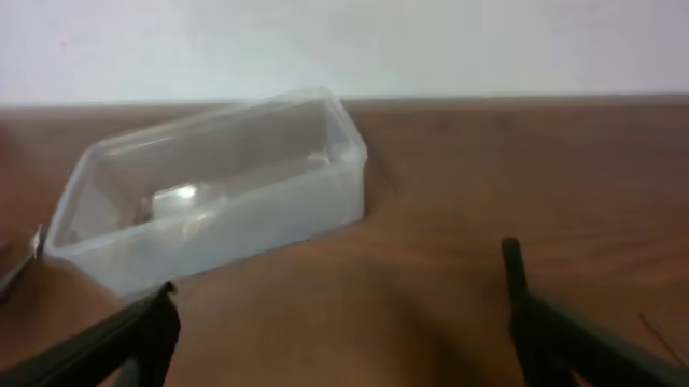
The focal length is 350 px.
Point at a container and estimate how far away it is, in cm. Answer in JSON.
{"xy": [219, 186], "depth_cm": 49.5}
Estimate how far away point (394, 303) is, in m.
0.34
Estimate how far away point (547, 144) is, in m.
0.48
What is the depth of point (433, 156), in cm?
49.4
